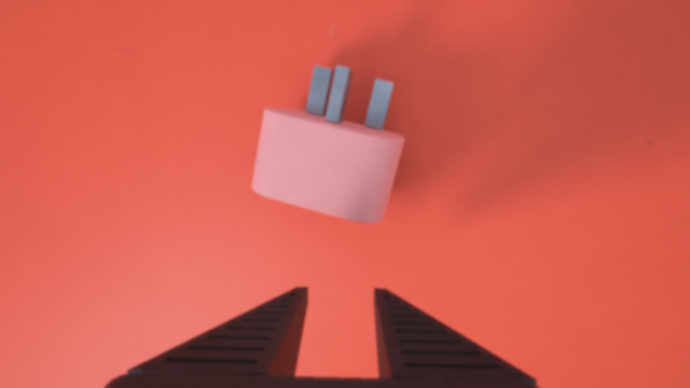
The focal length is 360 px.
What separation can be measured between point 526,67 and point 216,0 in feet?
0.38

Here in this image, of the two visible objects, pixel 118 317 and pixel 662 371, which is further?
pixel 118 317

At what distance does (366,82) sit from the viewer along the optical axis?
0.439 ft

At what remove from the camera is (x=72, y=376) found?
193 millimetres

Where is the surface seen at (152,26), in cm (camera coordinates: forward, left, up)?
(14.5, 7.6, 6.7)

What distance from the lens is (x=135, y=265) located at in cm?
17.0

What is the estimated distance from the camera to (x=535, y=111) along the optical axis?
12.5cm

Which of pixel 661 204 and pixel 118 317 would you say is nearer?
pixel 661 204

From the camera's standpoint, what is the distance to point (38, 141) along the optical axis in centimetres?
16.6

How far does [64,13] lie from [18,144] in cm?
6.5

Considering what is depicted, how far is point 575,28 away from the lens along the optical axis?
118 millimetres

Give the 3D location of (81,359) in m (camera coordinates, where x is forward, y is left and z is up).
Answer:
(0.189, 0.137, -0.086)

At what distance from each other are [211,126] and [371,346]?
4.49 inches

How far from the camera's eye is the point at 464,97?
12.9 cm

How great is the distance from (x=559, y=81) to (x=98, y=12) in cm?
17.7

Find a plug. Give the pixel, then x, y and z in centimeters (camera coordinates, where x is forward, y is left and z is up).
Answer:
(330, 152), at (10.8, 0.4, 1.2)

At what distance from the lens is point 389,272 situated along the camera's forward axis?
147 mm
